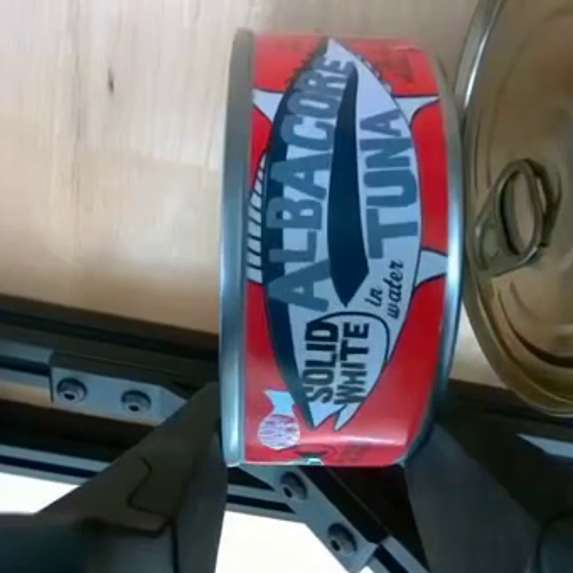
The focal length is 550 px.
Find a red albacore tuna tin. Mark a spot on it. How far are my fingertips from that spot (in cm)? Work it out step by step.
Where the fingertips would meet: at (301, 403), depth ≈ 11.0 cm
Red albacore tuna tin: at (341, 152), depth ≈ 7.4 cm
Forward = object depth − fingertip depth = 7.4 − 11.0 = -3.6 cm
Right of the fingertips ≈ 0.2 cm
Down from the fingertips ≈ -4.0 cm
Total distance = √(forward² + right² + down²) = √((-3.6)² + 0.2² + (-4.0)²) = 5.4 cm
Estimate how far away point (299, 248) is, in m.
0.07
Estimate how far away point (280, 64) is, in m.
0.08
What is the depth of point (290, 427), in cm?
8.2
